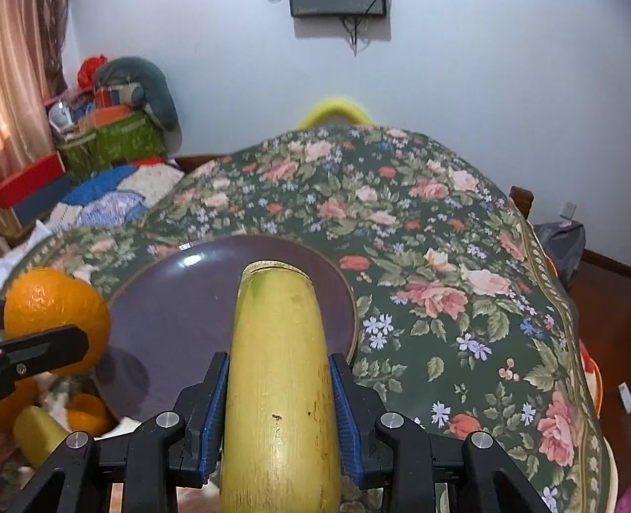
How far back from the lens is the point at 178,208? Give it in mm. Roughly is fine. Around 450 millimeters.
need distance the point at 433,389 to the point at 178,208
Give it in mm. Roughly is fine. Around 436 millimeters.
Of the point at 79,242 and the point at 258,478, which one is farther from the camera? The point at 79,242.
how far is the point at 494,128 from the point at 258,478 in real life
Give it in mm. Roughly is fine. Around 1488 millimeters.
